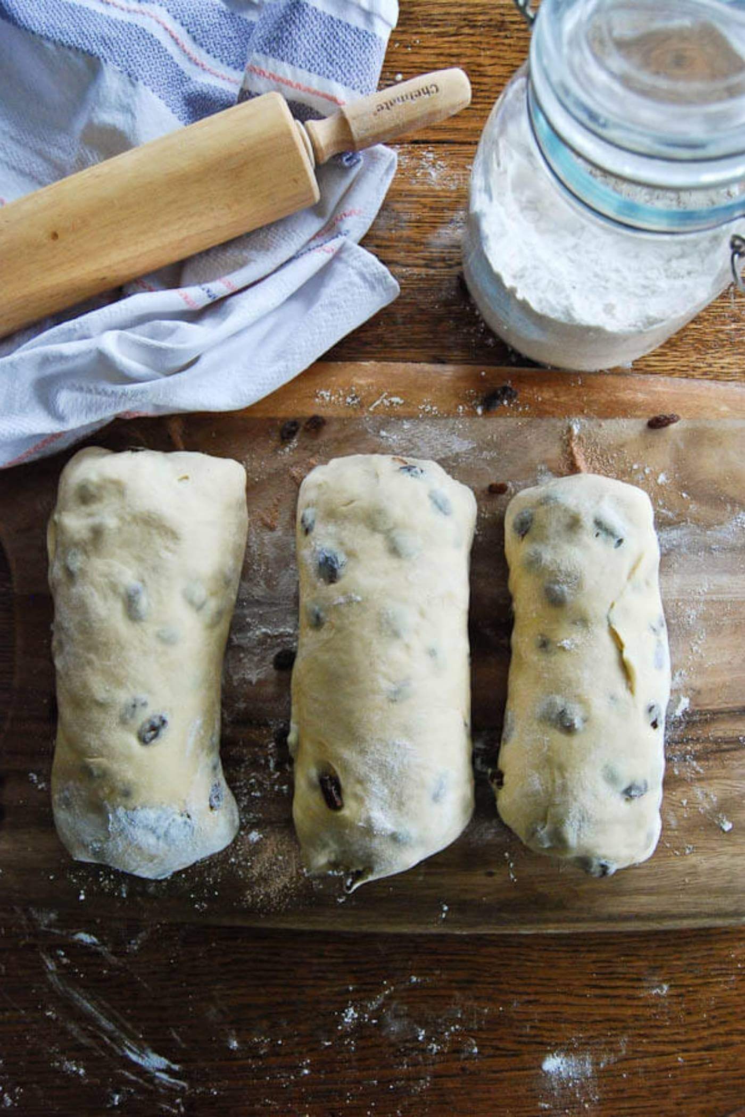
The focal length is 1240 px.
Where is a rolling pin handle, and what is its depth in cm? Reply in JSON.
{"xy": [390, 113], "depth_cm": 63.9}
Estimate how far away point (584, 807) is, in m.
0.61
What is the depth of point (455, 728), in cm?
62.5
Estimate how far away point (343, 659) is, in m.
0.61
